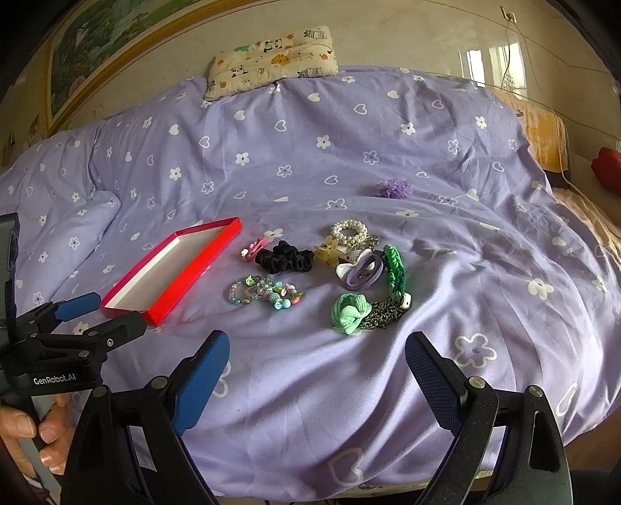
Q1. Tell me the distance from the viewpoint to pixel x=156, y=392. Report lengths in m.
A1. 0.061 meters

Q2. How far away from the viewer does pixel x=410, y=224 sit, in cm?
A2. 35.1 centimeters

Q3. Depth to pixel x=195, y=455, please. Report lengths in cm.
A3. 13.1 centimeters

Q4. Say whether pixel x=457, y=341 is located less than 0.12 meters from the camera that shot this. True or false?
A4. False

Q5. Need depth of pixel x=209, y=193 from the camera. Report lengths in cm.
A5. 64.9 centimeters

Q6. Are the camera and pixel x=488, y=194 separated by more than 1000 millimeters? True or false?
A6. False

